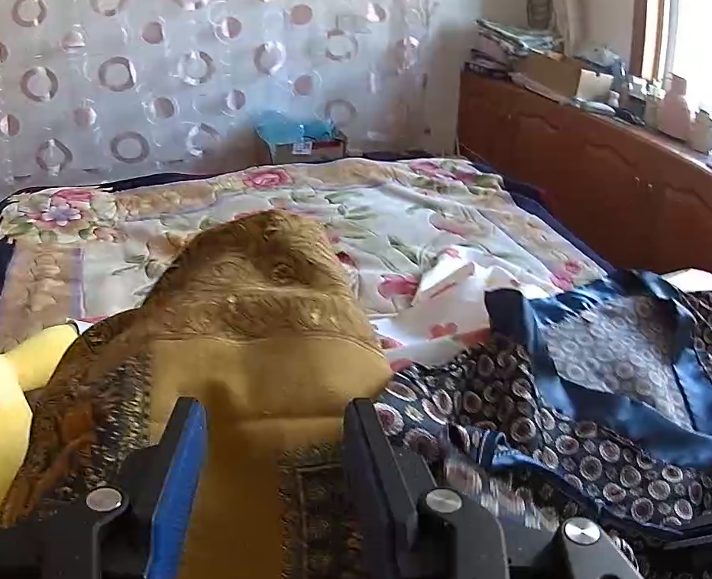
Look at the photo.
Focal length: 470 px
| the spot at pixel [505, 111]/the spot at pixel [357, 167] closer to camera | The spot at pixel [357, 167] |
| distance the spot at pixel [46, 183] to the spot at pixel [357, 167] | 1.2 metres |
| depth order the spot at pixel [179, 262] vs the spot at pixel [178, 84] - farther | The spot at pixel [178, 84] |
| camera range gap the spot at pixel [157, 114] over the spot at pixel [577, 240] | 0.5 metres |
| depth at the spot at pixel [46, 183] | 1.5 metres |
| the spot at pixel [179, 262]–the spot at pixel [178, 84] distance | 1.6 metres |
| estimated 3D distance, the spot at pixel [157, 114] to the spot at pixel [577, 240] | 1.5 metres |
